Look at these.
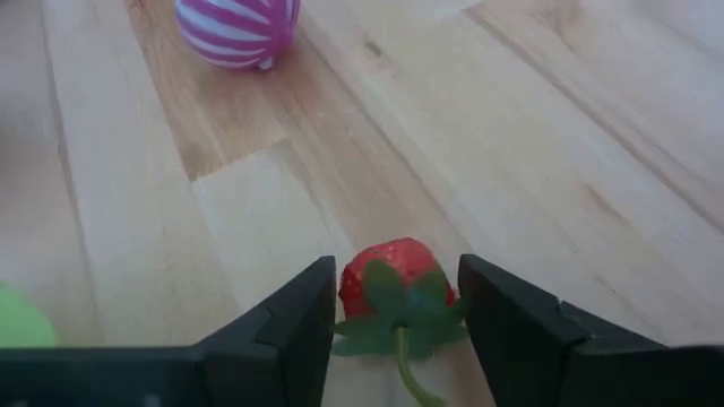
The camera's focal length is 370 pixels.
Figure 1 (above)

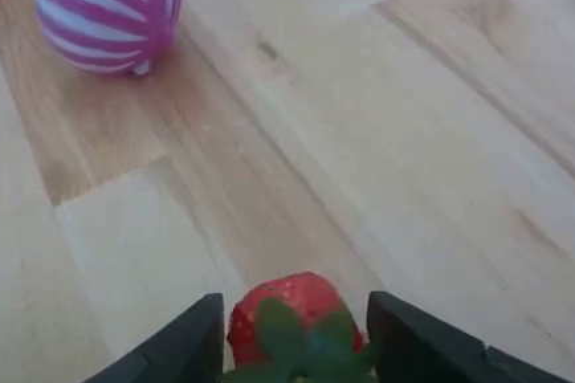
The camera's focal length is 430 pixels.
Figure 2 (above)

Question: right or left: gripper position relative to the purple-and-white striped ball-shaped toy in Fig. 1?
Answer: right

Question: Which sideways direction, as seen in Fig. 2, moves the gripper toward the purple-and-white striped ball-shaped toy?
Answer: left

